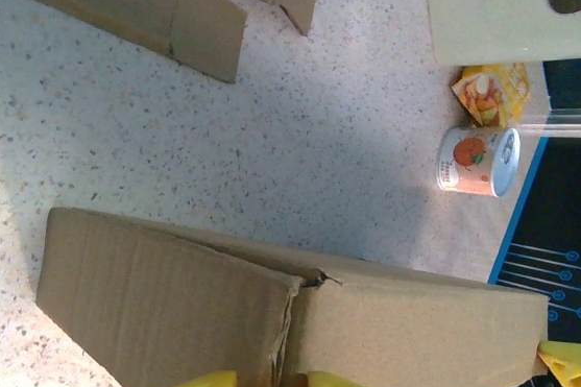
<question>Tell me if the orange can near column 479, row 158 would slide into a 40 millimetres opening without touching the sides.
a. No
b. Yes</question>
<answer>a</answer>
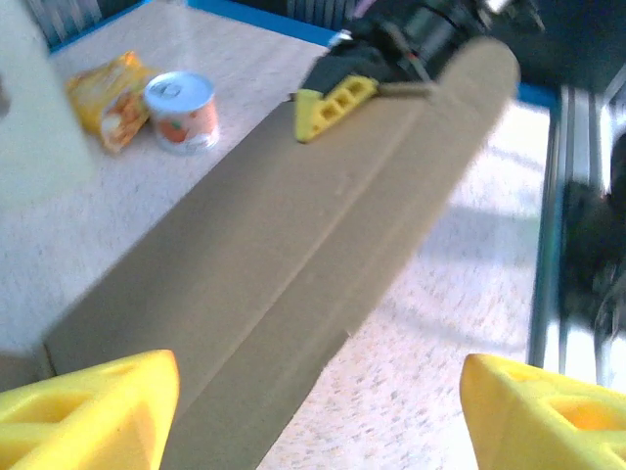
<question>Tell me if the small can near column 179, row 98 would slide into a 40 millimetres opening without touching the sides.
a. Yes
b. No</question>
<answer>b</answer>
